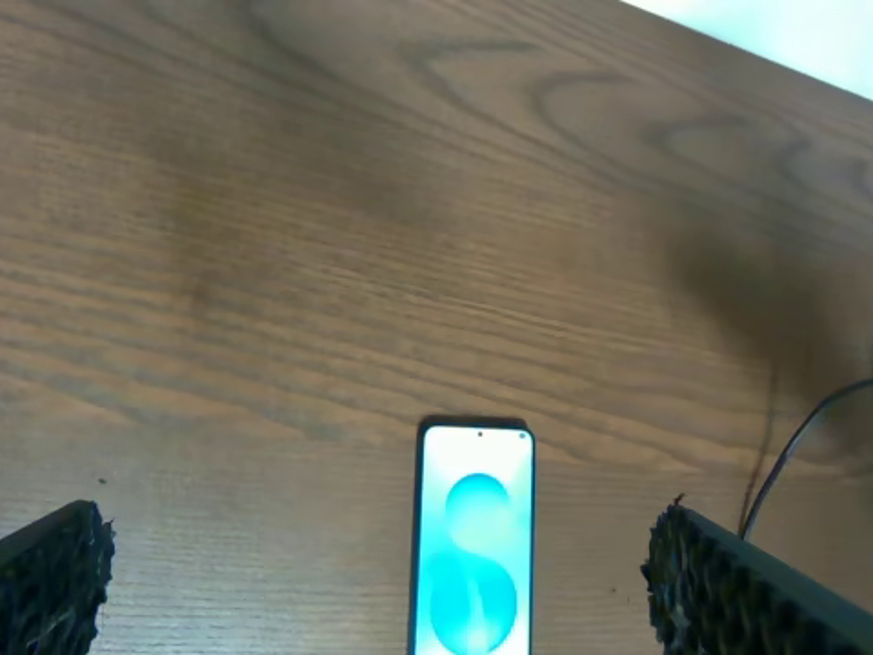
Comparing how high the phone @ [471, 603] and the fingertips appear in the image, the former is lower.
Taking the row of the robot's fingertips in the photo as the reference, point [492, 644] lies below it.
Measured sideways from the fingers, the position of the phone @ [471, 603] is 5 cm to the right.
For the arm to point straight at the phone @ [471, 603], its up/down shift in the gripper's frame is 22 cm down.
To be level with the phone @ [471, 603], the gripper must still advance 16 cm.
